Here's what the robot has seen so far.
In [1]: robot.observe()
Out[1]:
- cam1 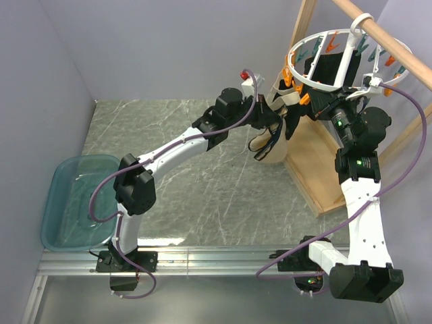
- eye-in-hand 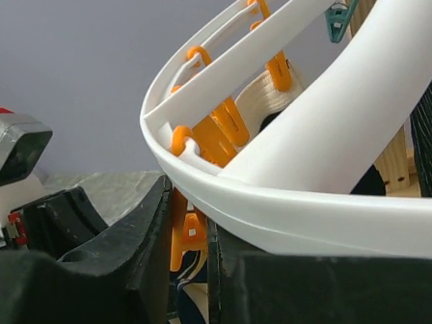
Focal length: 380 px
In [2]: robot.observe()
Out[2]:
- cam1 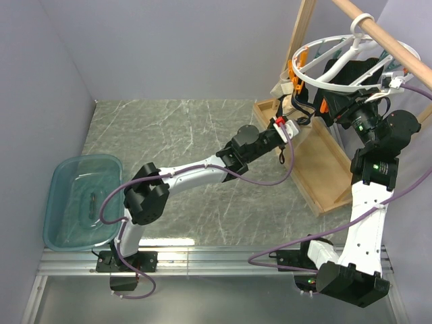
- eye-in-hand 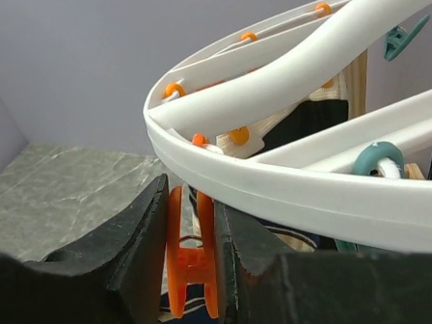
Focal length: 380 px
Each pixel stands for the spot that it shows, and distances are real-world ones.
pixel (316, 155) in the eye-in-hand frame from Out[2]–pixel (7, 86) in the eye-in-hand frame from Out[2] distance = 100 centimetres
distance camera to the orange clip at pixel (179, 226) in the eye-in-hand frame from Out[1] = 14 centimetres
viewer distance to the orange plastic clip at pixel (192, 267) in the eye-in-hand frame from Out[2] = 14 centimetres
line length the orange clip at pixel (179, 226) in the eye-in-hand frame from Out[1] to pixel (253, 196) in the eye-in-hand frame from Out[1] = 6 centimetres
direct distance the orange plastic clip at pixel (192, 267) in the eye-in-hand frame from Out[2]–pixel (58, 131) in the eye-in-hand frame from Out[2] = 94 centimetres
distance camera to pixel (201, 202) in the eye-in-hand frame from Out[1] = 10 centimetres
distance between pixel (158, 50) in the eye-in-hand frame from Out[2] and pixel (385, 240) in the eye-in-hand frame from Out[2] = 64 centimetres
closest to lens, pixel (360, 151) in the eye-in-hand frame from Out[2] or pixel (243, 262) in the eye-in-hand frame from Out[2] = pixel (243, 262) in the eye-in-hand frame from Out[2]
